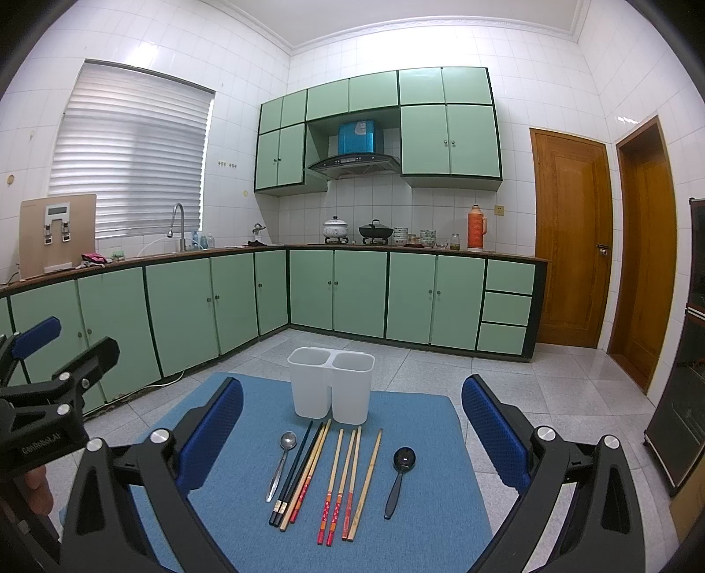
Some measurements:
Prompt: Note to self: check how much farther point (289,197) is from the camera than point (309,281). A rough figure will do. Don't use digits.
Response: Fifty-four centimetres

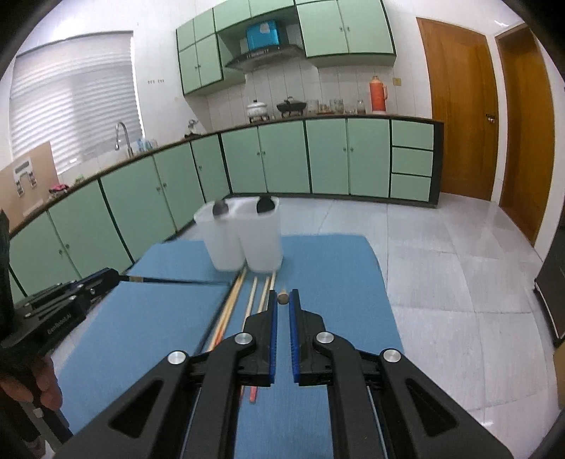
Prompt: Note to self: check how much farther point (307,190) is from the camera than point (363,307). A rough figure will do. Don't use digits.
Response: One hundred seventy-two centimetres

